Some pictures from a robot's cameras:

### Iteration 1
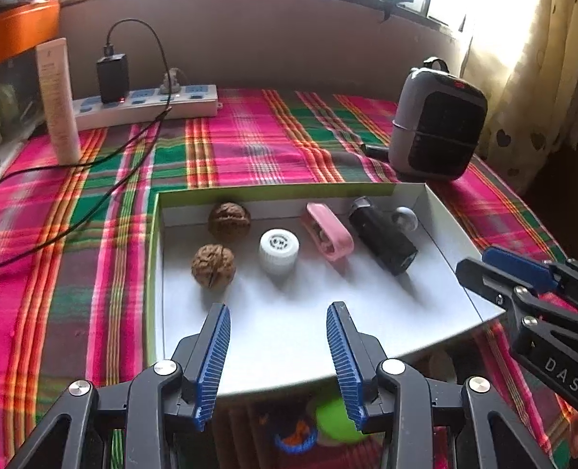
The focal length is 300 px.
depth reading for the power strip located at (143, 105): 33.8 cm.
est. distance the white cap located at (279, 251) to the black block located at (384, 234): 8.2 cm.
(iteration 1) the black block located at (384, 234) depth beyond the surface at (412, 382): 14.8 cm.

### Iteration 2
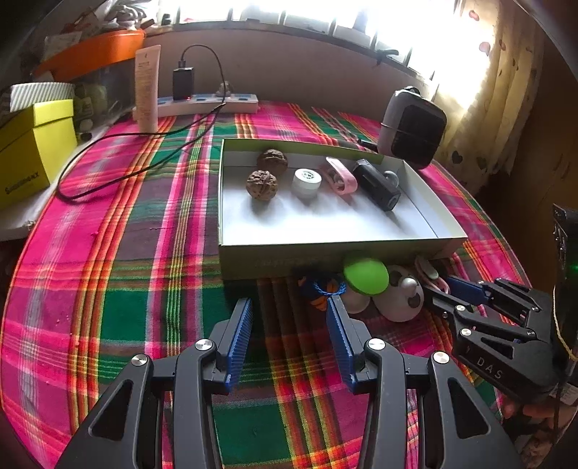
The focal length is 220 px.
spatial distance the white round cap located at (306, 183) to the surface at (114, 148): 29.4 cm.
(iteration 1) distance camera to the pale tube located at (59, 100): 21.6 cm.
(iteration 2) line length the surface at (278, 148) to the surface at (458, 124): 78.8 cm.
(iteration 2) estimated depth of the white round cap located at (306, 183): 20.5 cm.
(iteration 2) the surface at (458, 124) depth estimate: 55.2 cm.
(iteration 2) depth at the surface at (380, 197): 22.7 cm.
